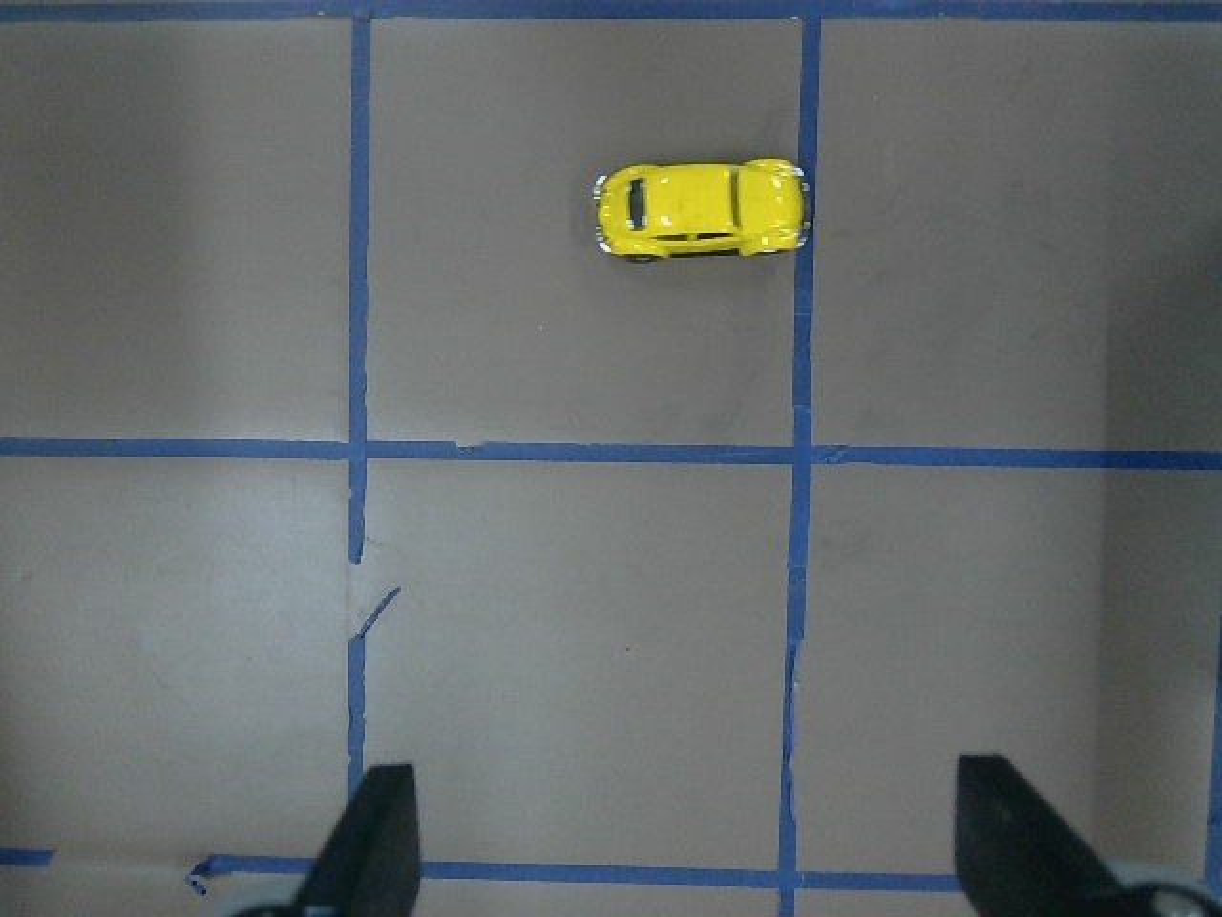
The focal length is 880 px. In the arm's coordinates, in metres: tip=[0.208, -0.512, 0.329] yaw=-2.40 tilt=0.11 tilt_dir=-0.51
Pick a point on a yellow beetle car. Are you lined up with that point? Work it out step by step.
Yellow beetle car: at (659, 211)
Spot straight below the gripper: (659, 566)
Error right in the picture ~ 0.004 m
Error up in the picture ~ 0.189 m
Picture right, in the arm's axes = (cos(yaw), sin(yaw)) = (cos(-2.40), sin(-2.40)) = (-0.737, -0.675)
Picture up, in the arm's axes = (-sin(yaw), cos(yaw)) = (0.675, -0.737)
Move = error right * picture right + error up * picture up = 0.004 * (-0.737, -0.675) + 0.189 * (0.675, -0.737) = (0.125, -0.142) m
New position = tip + move = (0.208, -0.512) + (0.125, -0.142) = (0.333, -0.654) m
Distance to move = sqrt(0.125**2 + (-0.142)**2) = 0.189 m
Lined up (within 0.02 m)? 0.189 >= 0.02, so no
